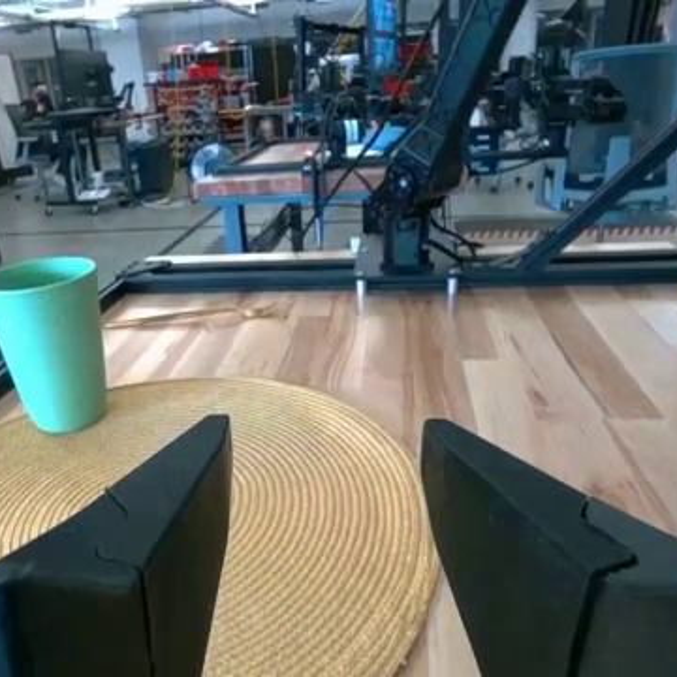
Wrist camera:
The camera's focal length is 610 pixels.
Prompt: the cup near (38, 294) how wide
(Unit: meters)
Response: 0.068 meters.

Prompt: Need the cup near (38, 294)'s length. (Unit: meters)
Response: 0.137 meters.

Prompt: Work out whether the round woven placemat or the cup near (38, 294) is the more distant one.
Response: The cup.

